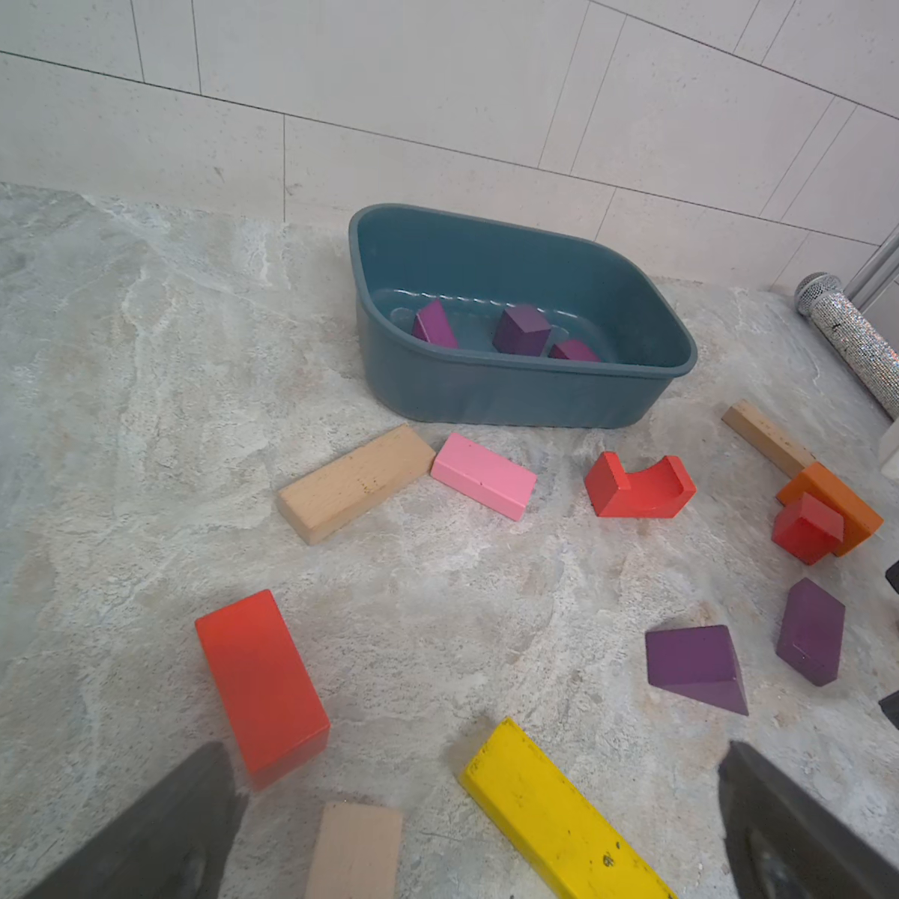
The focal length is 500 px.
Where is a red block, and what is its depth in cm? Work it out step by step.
Location: (263, 686)
Edges: (227, 607), (297, 765)
Size in the image = √((297 - 227)² + (765 - 607)²) = 173 px
Real size ≈ 6.5 cm
Distance = focal length · real size / size in the image = 500 · 6.5 / 173 = 18.8 cm
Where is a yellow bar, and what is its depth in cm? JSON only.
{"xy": [558, 816], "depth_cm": 20.5}
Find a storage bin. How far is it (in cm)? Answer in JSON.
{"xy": [482, 388], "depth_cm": 32.2}
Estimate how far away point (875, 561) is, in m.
0.39
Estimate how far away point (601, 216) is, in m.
0.56
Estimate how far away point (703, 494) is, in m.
0.38
